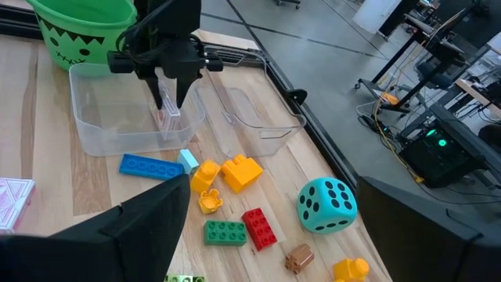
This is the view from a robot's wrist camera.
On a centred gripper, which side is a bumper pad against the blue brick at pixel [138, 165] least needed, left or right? Right.
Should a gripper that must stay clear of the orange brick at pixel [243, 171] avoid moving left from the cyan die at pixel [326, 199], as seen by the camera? Yes.
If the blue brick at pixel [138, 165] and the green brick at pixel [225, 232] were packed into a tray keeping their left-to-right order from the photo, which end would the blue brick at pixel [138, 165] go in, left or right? Left.
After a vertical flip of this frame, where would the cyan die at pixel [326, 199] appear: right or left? Right.
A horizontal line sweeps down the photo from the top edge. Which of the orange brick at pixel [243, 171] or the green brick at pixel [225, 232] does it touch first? The orange brick.
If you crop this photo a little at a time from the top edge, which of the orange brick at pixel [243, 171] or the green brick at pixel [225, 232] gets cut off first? The orange brick.
